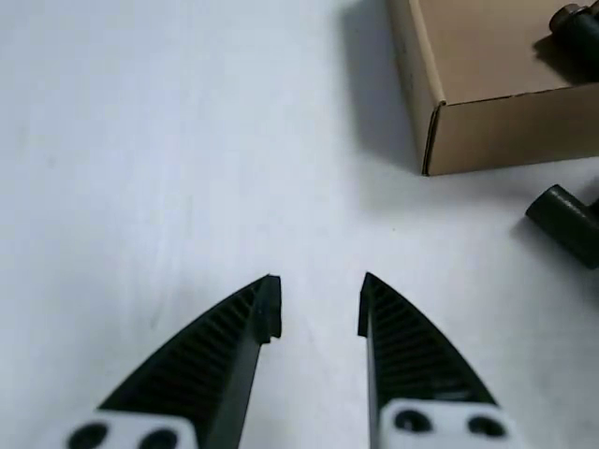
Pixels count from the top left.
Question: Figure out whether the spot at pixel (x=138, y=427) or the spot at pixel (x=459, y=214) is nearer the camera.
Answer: the spot at pixel (x=138, y=427)

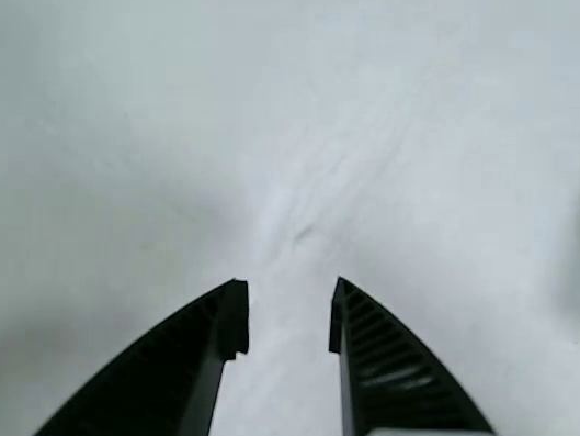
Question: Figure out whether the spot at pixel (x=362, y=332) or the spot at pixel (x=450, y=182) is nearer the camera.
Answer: the spot at pixel (x=362, y=332)

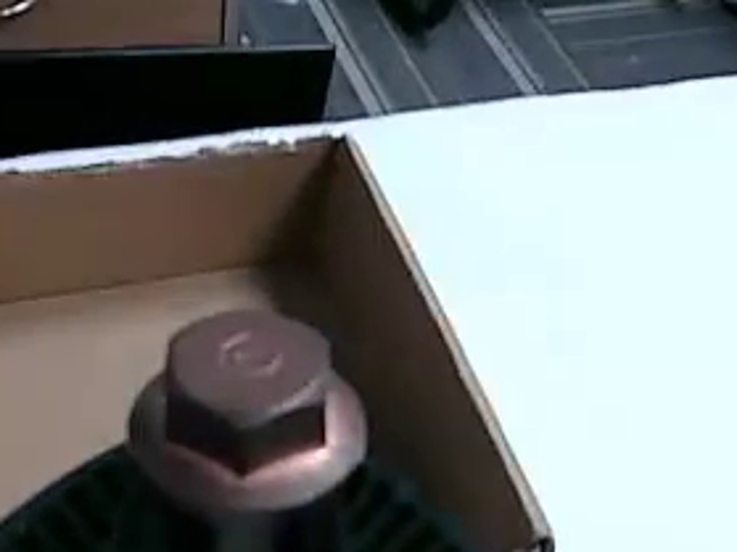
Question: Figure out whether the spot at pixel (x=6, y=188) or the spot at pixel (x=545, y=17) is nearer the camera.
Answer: the spot at pixel (x=6, y=188)

